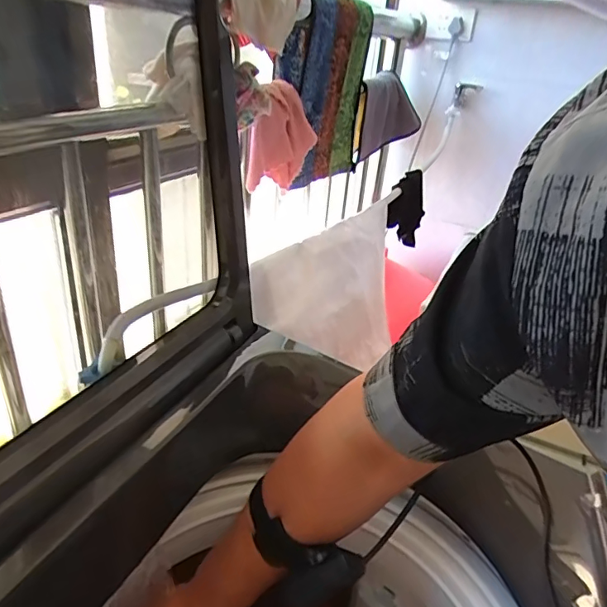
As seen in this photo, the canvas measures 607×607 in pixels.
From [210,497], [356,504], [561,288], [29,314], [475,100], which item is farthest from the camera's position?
[475,100]

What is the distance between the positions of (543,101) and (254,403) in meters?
1.209

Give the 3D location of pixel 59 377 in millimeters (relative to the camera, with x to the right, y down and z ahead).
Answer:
(-450, 136, 916)

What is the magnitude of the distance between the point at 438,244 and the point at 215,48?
98.3 cm

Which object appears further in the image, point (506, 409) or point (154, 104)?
point (154, 104)

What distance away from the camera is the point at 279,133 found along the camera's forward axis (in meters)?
0.792

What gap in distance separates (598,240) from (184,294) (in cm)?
47.6

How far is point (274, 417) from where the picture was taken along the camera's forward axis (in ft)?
1.949

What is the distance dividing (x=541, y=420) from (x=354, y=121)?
36.28 inches

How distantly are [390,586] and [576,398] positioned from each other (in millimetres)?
455

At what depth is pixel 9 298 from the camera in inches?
29.15

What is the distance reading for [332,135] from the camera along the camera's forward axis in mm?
1035

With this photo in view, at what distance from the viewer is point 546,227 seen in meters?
0.257

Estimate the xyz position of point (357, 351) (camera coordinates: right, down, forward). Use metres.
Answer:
(0.100, 0.089, 0.918)

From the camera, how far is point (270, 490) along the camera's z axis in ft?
1.462

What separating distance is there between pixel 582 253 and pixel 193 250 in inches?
58.31

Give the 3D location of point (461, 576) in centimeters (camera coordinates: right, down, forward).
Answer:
(15.1, 26.2, 47.8)

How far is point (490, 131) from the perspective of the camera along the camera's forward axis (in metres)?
1.321

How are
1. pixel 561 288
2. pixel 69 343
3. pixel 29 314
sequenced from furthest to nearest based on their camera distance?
pixel 69 343 > pixel 29 314 > pixel 561 288

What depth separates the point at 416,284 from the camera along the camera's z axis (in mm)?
1374

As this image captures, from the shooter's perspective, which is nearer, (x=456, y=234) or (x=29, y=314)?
(x=29, y=314)

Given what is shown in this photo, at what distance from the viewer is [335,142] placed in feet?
3.493

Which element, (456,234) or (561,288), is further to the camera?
(456,234)
